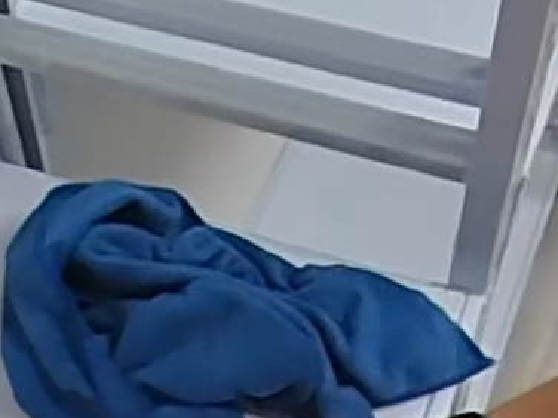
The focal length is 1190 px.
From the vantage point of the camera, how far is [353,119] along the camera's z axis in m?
0.721

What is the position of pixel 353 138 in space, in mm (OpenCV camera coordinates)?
(44, -42, 719)

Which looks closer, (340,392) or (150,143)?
(340,392)

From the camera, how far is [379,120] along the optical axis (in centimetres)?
72.0

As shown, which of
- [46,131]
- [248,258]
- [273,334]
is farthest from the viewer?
[46,131]

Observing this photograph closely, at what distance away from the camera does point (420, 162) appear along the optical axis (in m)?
0.710

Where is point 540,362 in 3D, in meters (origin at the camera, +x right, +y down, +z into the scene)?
(0.447, 0.265, 2.100)

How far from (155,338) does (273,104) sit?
165 millimetres

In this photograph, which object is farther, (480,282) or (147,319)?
(480,282)

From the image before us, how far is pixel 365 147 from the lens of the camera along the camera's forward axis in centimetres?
72.1

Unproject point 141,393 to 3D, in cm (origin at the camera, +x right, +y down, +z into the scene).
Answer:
(-7.6, 10.2, 65.3)

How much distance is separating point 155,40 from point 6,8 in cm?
11.9

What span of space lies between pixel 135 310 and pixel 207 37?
7.83 inches

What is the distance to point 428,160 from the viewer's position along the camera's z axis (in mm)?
708

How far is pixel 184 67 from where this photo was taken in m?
0.766

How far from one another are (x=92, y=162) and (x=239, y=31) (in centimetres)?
28.0

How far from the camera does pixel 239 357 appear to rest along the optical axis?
64.7 cm

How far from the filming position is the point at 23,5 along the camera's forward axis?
809mm

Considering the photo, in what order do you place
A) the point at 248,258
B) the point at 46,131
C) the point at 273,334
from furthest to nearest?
1. the point at 46,131
2. the point at 248,258
3. the point at 273,334

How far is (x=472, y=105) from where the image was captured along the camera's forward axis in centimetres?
72.9

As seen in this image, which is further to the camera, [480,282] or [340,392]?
[480,282]

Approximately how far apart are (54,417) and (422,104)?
0.286m

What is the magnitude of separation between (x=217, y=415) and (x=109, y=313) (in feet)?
0.293
